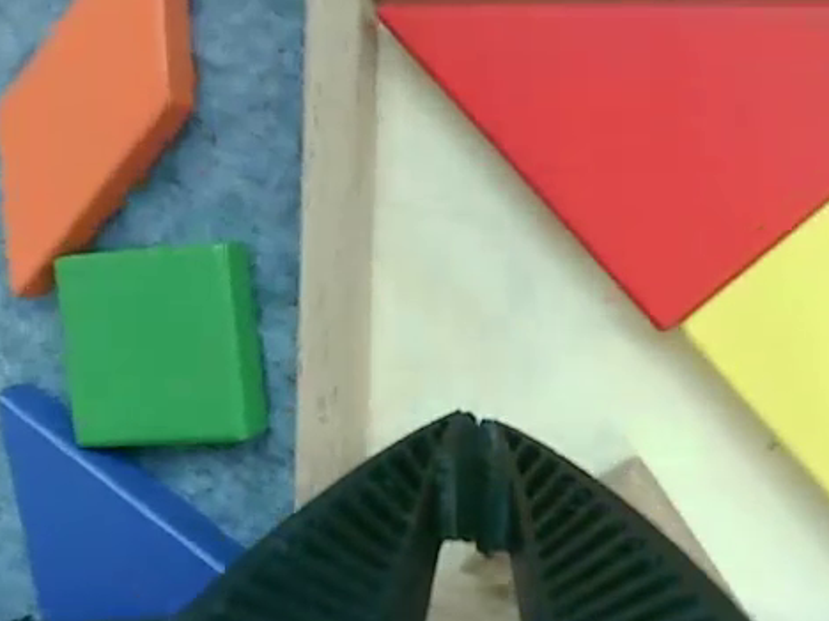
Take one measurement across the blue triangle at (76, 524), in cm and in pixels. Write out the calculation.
Physical size ≈ 2.8 cm
Opposite edges: (32, 578), (133, 457)
Apparent size = √((133 - 32)² + (578 - 457)²) = 158 px
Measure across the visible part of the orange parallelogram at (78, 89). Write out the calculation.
Physical size ≈ 2.7 cm
Opposite edges: (33, 56), (163, 151)
Apparent size = √((163 - 33)² + (151 - 56)²) = 161 px
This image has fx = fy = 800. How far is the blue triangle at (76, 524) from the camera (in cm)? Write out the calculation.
Depth = focal length × physical size / apparent size = 800 × 2.8 / 158 = 14.2 cm
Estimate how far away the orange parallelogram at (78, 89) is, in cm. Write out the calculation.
Depth = focal length × physical size / apparent size = 800 × 2.7 / 161 = 13.4 cm
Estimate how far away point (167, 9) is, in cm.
13.3
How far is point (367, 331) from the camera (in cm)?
13.5
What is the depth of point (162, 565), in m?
0.141
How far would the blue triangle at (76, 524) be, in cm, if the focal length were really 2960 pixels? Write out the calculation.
Depth = focal length × physical size / apparent size = 2960 × 2.8 / 158 = 52.5 cm
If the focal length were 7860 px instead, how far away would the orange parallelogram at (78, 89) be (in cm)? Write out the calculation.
Depth = focal length × physical size / apparent size = 7860 × 2.7 / 161 = 131.8 cm
